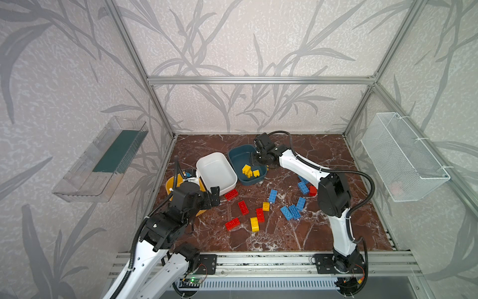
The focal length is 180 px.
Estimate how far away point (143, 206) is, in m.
0.960
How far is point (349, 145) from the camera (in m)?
1.223
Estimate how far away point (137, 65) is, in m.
0.873
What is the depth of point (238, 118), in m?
1.187
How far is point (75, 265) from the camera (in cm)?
59.6
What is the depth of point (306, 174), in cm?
59.6
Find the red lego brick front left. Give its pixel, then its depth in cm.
(234, 222), 84.4 cm
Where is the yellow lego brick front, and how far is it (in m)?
(254, 222), 0.845 m
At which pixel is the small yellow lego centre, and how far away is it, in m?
(266, 207), 0.896 m
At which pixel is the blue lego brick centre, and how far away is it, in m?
(273, 196), 0.935 m
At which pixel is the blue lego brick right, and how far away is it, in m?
(300, 204), 0.903 m
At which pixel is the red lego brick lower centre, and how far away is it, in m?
(260, 214), 0.863 m
